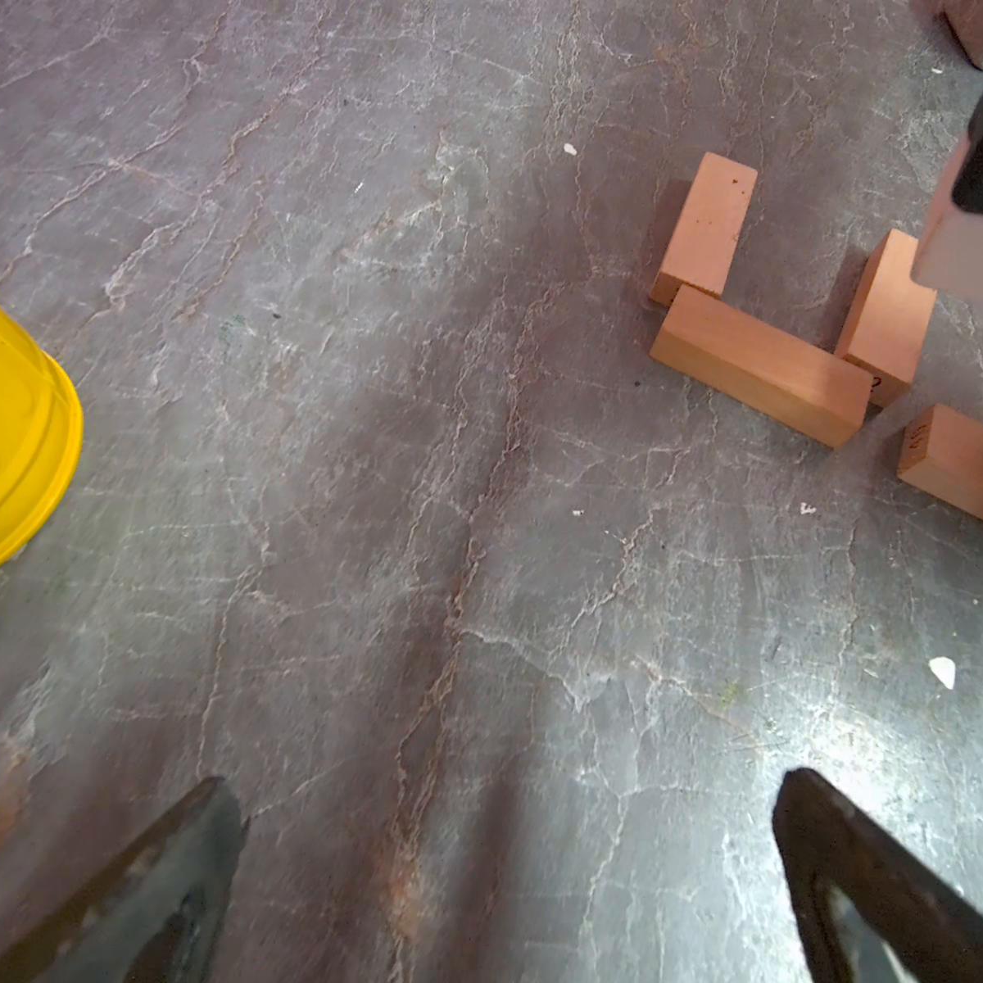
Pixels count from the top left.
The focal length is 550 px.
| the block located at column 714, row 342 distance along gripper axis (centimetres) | 13.9 |
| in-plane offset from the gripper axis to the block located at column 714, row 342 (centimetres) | 7.5 right / 4.1 up |
